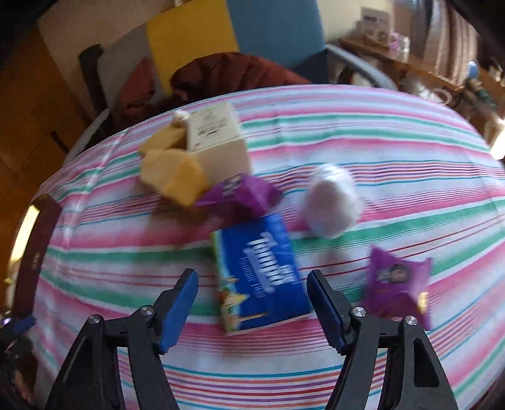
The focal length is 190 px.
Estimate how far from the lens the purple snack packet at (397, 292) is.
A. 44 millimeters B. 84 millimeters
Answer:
B. 84 millimeters
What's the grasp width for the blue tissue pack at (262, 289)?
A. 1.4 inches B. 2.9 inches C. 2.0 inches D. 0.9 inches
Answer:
C. 2.0 inches
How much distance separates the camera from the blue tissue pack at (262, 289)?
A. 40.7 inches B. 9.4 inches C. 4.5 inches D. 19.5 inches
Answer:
C. 4.5 inches
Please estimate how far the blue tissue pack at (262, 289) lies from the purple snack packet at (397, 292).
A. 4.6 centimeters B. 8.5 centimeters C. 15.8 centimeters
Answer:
B. 8.5 centimeters
